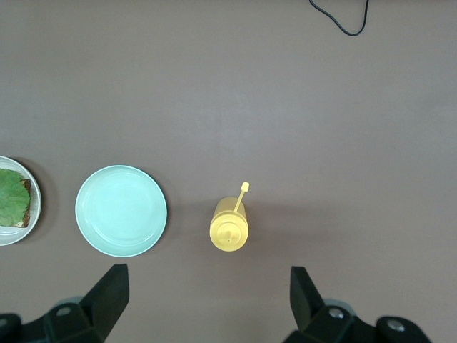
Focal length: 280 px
<question>How far is the yellow bottle from where the picture was taken?</question>
<answer>About 16.9 in.</answer>
<question>Should you shift left or right to be lined up with the yellow bottle?</question>
<answer>Right.</answer>
